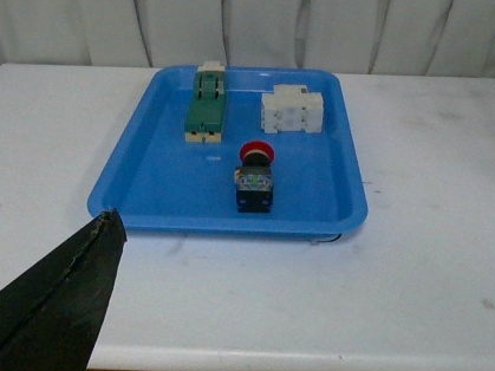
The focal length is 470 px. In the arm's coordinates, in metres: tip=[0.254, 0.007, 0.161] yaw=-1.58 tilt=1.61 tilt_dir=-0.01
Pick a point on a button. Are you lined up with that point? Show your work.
Button: at (256, 176)
Where the gripper would land, going straight down: below the image
Offset right in the image ≈ -0.012 m
Offset up in the image ≈ 0.315 m
Image right, in the arm's axes = (cos(yaw), sin(yaw)) = (cos(-1.58), sin(-1.58)) = (-0.009, -1.000)
Image up, in the arm's axes = (-sin(yaw), cos(yaw)) = (1.000, -0.009)
Move = offset right × image right + offset up × image up = -0.012 × (-0.009, -1.000) + 0.315 × (1.000, -0.009) = (0.315, 0.009) m
Target = tip + move = (0.254, 0.007) + (0.315, 0.009) = (0.569, 0.016) m
Distance to move = √(0.315² + 0.009²) = 0.315 m
Lined up (within 0.02 m)? 0.315 ≥ 0.02, so no
